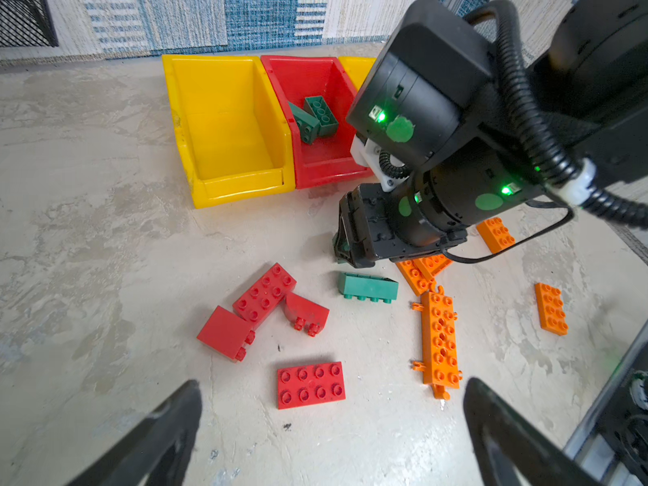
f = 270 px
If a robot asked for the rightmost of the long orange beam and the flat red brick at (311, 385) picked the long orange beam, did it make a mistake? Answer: no
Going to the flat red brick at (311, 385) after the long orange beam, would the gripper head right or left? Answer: left
